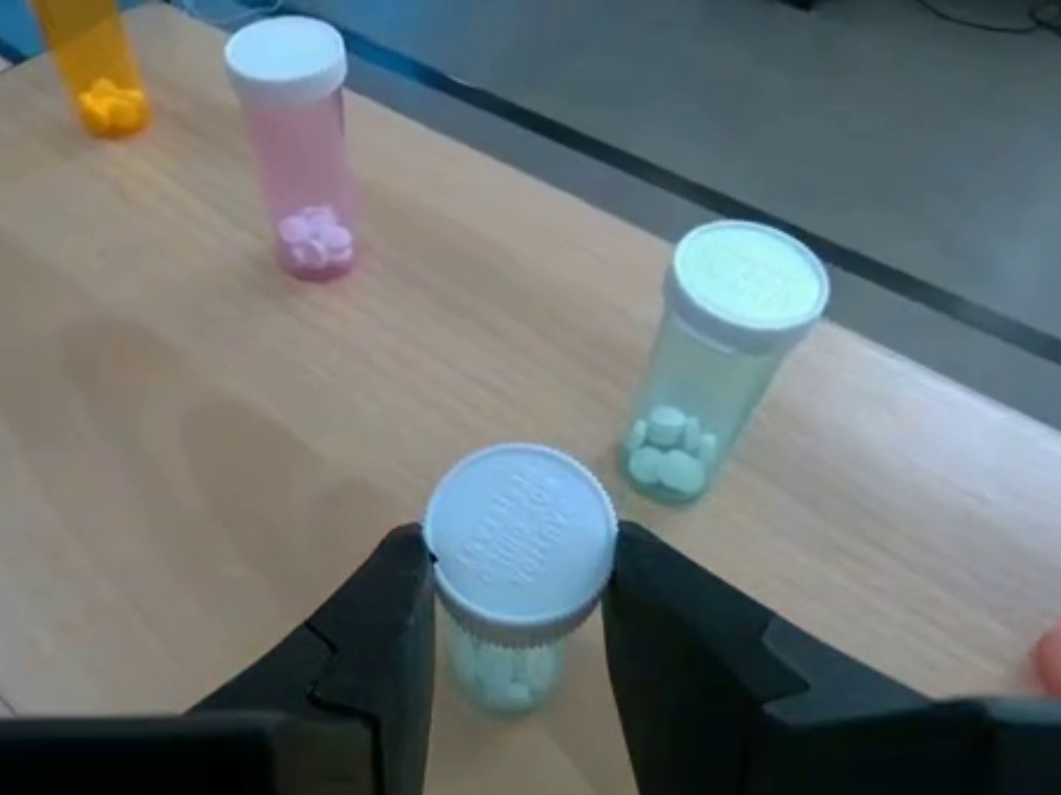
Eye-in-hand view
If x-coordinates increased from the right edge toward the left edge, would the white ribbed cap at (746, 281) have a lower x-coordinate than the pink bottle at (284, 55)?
yes
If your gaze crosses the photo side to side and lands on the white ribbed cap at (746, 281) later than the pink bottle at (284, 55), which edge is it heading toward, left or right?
right
